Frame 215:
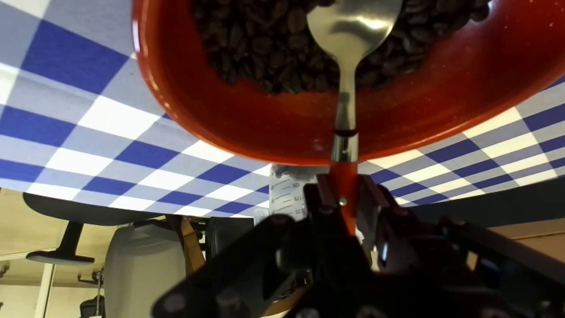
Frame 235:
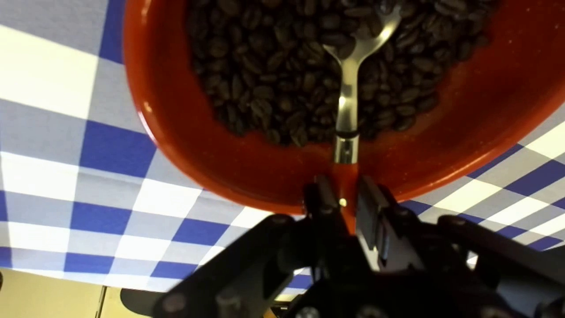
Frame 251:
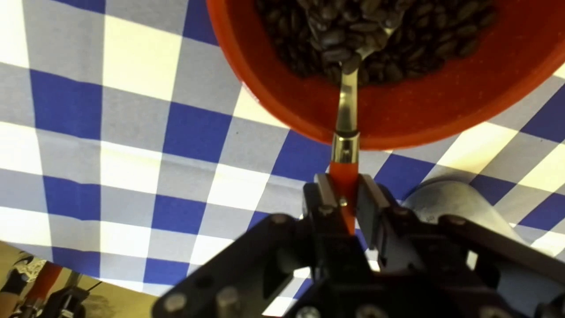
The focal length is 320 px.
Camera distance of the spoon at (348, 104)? 15.3 cm
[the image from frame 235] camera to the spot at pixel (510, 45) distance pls 13.6 cm
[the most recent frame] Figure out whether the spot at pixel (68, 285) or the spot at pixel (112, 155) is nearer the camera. the spot at pixel (112, 155)
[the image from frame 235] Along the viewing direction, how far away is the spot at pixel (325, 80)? 14.9 cm
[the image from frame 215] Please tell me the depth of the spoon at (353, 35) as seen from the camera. 14.2 cm
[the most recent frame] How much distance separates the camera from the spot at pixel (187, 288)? 8.8 cm
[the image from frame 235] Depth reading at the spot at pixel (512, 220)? 35.9 cm
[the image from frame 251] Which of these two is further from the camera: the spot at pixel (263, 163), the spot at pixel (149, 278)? the spot at pixel (149, 278)
